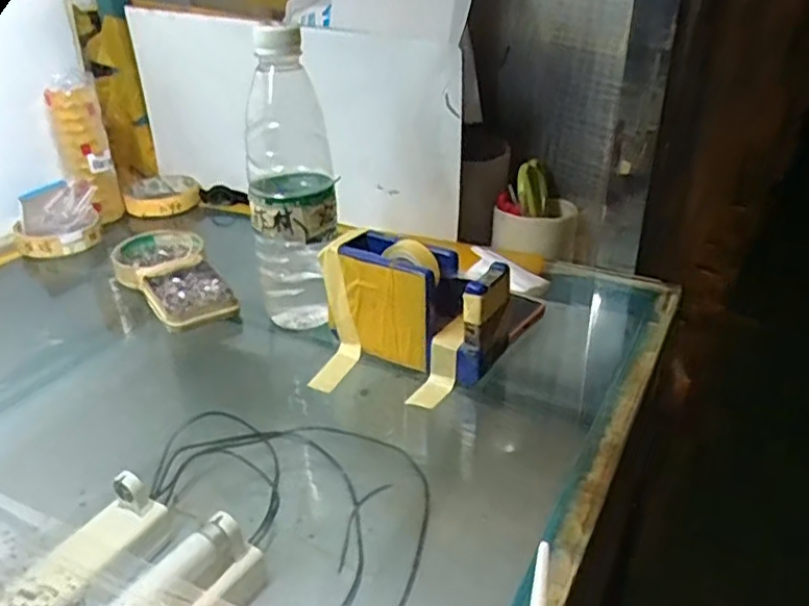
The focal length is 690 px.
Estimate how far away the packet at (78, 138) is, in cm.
73.7
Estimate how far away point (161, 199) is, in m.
0.816
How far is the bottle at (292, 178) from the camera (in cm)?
52.6
